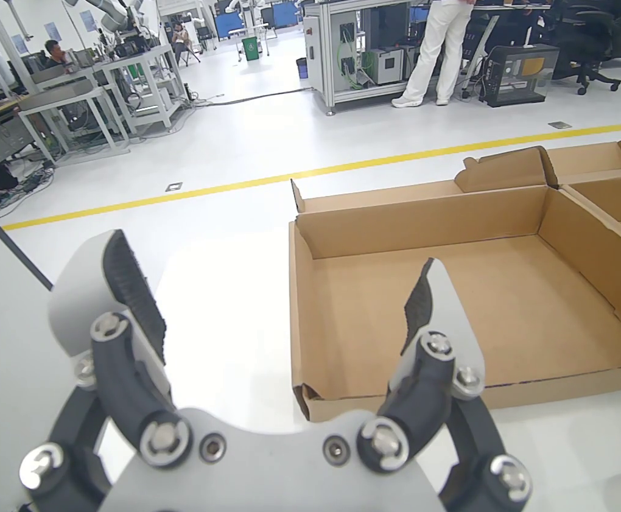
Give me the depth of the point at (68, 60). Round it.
It's roughly 339 centimetres from the lens.
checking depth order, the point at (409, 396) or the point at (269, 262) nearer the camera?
The point at (409, 396), I think.
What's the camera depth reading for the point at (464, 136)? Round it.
Approximately 234 centimetres.
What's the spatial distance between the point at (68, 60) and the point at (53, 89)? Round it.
Approximately 125 centimetres.
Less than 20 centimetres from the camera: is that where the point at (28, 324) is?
nope
